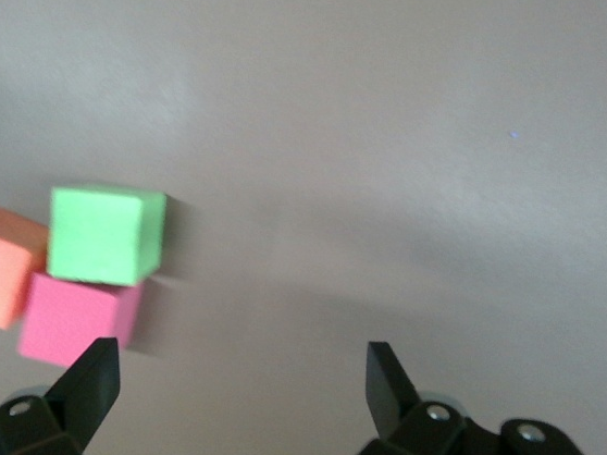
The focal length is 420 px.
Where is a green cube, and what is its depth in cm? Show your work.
Location: (104, 234)
Edges: (49, 231), (162, 240)
Size in the image = sqrt((162 - 49)**2 + (240 - 231)**2) = 113 px
Real size ~ 8.2 cm
Distance from the camera = focal length * real size / size in the image = 420 * 8.2 / 113 = 30.5 cm
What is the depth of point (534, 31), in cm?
33.4
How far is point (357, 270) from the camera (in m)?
0.352
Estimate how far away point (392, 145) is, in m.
0.342
